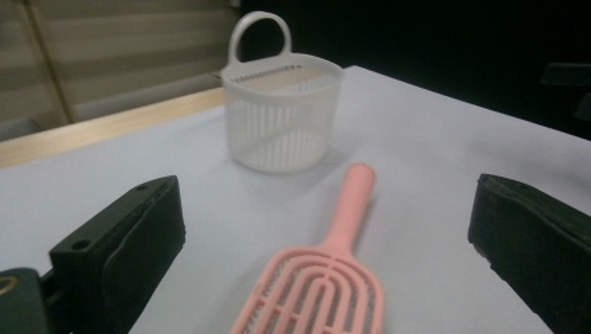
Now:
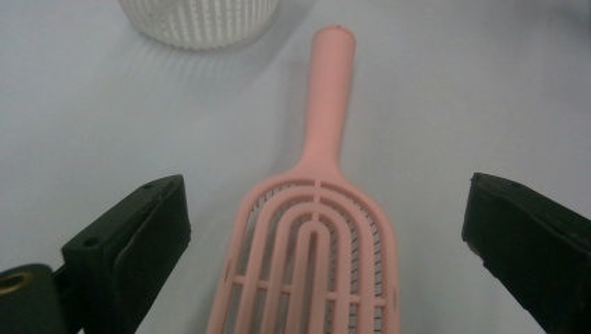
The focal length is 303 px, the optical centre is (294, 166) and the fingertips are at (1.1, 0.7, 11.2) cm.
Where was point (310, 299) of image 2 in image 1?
[311, 328]
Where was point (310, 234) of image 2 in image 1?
[320, 286]
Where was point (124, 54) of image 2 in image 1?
[219, 171]
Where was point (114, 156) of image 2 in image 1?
[194, 227]
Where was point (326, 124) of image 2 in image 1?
[346, 222]
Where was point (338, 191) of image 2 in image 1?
[347, 265]
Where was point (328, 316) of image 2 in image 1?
out of view
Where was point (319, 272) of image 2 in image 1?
[322, 312]
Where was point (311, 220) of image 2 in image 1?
[323, 278]
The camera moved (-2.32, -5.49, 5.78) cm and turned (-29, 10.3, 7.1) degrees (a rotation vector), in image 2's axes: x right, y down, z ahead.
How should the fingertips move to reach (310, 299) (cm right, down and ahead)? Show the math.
In image 1: (311, 328)
Lens distortion: small
With the camera's turn undone = (311, 328) rotated by (29, -10.3, -7.1) degrees = (265, 162)
Disparity in y = 162 − 299 = -137 px
Pixels from centre = 162 − 166 = -4 px
Depth = (focal length × move down − pixels from centre × move ahead) ÷ disparity = (303 × (-5.49) − (-4) × 5.78) ÷ (-137) = (-1663.47 − (-23.12)) ÷ (-137) = -1640.35 ÷ (-137) = 12.0 cm
Right of the camera = (x − centre x) × depth ÷ focal length = (310 − 294) × 12.0 ÷ 303 = 0.6 cm
Down from the camera = (y − centre y) × depth ÷ focal length = (299 − 166) × 12.0 ÷ 303 = 5.3 cm
Offset = (right, down, depth) − fingertips = (0.6, 5.3, 12.0) − (1.1, 0.7, 11.2) = (-0.5, 4.6, 0.8) cm
Between the fingers? no
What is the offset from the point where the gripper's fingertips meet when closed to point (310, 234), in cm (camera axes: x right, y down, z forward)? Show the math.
In image 1: (320, 286)
Lens distortion: small
With the camera's turn undone = (320, 286) rotated by (29, -10.3, -7.1) degrees = (269, 126)
Disparity in y = 126 − 234 = -108 px
Pixels from centre = 126 − 166 = -40 px
Depth = (focal length × move down − pixels from centre × move ahead) ÷ disparity = (303 × (-5.49) − (-40) × 5.78) ÷ (-108) = (-1663.47 − (-231.2)) ÷ (-108) = -1432.27 ÷ (-108) = 13.3 cm
Right of the camera = (x − centre x) × depth ÷ focal length = (310 − 294) × 13.3 ÷ 303 = 0.7 cm
Down from the camera = (y − centre y) × depth ÷ focal length = (234 − 166) × 13.3 ÷ 303 = 3.0 cm
Offset = (right, down, depth) − fingertips = (0.7, 3.0, 13.3) − (1.1, 0.7, 11.2) = (-0.4, 2.3, 2.1) cm
Between the fingers? no
